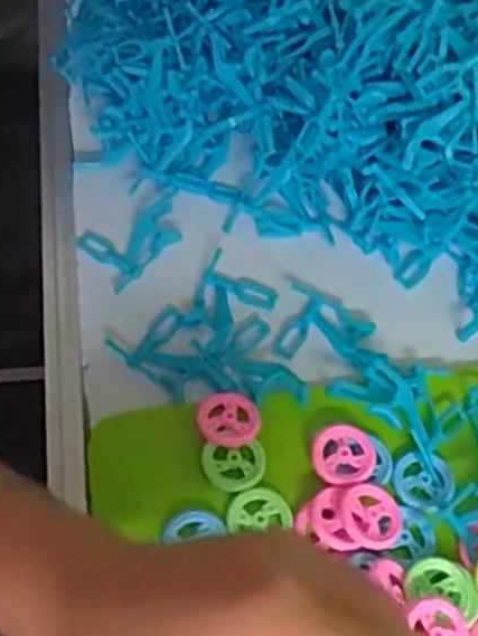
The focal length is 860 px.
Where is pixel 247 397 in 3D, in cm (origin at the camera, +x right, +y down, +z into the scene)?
(0.4, 3.9, 42.3)

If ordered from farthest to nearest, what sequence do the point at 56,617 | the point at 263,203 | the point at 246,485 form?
1. the point at 263,203
2. the point at 246,485
3. the point at 56,617

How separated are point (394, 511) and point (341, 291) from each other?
5.03 inches

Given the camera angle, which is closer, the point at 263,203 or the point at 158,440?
the point at 158,440

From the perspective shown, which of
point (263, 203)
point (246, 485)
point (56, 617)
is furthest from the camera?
point (263, 203)

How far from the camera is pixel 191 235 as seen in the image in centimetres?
48.2

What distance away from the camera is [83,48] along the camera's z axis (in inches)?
19.62

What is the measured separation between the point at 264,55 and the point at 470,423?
0.225 m

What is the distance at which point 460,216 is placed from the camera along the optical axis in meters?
0.457

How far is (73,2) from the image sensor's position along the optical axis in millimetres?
538

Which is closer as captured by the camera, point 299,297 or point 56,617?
point 56,617

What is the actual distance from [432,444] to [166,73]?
0.240m

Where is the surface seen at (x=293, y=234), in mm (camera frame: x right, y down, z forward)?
(31, -47, 480)

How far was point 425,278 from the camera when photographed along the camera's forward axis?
0.475 meters

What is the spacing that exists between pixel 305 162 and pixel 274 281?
0.222ft

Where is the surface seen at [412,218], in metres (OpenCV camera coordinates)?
(0.096, -0.055, 0.472)

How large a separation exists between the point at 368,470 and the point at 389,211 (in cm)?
14.7

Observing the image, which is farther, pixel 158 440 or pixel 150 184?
pixel 150 184

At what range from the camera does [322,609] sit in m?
0.252

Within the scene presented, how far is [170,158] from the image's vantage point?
19.09 inches

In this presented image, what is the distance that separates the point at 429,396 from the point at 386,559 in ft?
0.297

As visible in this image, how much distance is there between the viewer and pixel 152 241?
46.2 cm

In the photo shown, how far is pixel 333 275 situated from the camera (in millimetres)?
473
